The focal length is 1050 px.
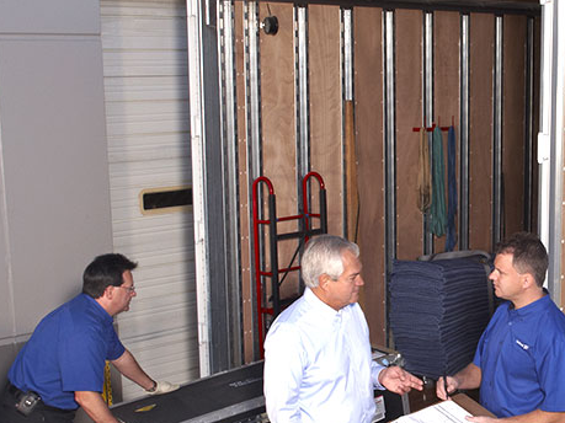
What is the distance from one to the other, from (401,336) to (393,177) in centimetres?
244

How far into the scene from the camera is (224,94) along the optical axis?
22.6ft

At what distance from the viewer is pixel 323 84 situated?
771cm

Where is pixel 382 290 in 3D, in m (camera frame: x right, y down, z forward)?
(0.80, 0.63, 8.36)

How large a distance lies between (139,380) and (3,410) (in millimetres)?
798

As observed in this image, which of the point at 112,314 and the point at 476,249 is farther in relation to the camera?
the point at 476,249

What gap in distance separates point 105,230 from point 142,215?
1.56 ft

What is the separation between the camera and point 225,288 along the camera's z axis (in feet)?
22.7

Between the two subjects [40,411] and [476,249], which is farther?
[476,249]

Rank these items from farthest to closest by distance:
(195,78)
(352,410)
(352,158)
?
(352,158) → (195,78) → (352,410)

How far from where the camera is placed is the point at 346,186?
311 inches

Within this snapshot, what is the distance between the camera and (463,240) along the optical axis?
892 cm

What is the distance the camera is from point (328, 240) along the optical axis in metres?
4.42

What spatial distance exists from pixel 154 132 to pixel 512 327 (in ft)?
13.6

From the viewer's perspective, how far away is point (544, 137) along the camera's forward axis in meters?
4.67

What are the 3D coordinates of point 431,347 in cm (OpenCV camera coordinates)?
(87, 79, 608)

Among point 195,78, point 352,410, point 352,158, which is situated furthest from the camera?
point 352,158

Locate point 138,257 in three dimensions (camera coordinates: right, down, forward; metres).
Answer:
(-1.09, 0.35, 8.07)

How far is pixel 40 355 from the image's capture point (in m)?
5.10

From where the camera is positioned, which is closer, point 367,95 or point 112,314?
point 112,314

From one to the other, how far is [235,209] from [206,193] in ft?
1.14

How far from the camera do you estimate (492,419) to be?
4.50 m

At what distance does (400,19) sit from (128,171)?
7.91ft
